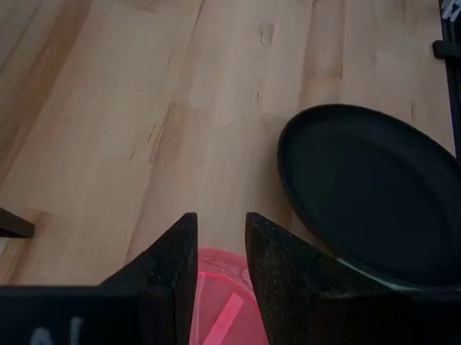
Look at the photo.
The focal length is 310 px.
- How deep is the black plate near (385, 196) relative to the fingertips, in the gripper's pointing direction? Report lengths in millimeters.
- 176 millimeters
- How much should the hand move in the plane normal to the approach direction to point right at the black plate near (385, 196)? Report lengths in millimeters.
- right by 170 millimeters, down by 65 millimeters
